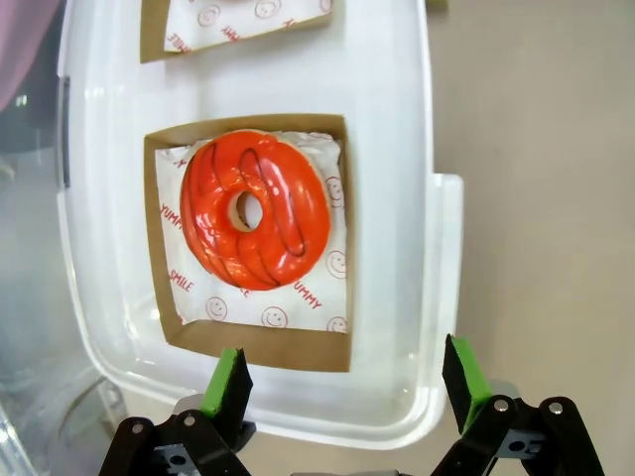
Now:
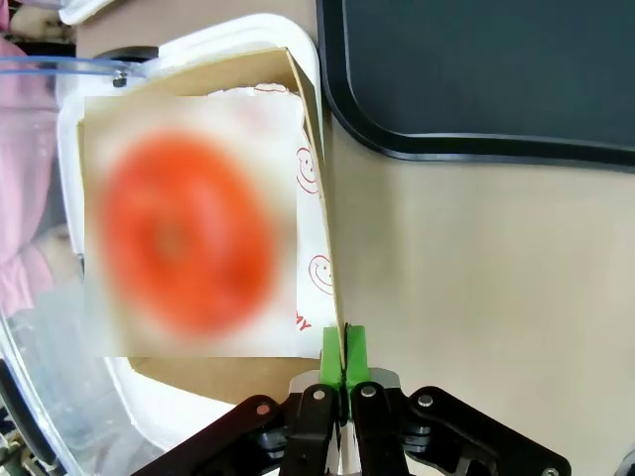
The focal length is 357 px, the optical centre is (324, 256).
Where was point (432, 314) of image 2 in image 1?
[561, 77]
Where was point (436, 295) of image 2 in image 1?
[561, 53]
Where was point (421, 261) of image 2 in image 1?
[539, 15]
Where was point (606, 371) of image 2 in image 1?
out of view
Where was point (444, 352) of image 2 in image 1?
[579, 130]
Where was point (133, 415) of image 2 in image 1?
[88, 336]
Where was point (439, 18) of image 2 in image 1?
out of view
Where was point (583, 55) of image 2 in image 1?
out of view
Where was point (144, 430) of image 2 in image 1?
[102, 362]
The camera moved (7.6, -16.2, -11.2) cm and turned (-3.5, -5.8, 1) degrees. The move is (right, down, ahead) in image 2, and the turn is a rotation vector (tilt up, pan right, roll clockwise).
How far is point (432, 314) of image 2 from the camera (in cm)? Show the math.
Match in image 1: (561, 77)
Lens distortion: too large to triangulate
Estimated depth ≈ 25.2 cm
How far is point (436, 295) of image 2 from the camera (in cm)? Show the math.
Match in image 1: (561, 53)
Lens distortion: too large to triangulate
Estimated depth ≈ 24.7 cm
